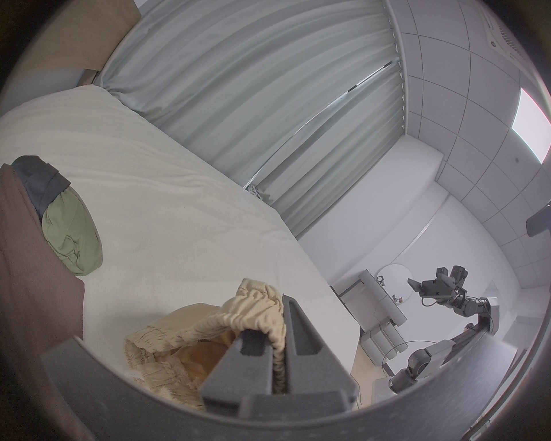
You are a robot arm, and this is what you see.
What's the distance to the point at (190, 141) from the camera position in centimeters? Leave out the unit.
89.0

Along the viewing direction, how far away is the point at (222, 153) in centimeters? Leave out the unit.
106.2

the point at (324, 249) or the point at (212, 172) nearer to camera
point at (212, 172)

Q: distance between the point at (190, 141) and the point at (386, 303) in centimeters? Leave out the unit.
297.4

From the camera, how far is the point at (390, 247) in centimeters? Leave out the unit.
206.6

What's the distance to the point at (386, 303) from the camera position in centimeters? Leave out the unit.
169.3

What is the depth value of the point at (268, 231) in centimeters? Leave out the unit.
94.5

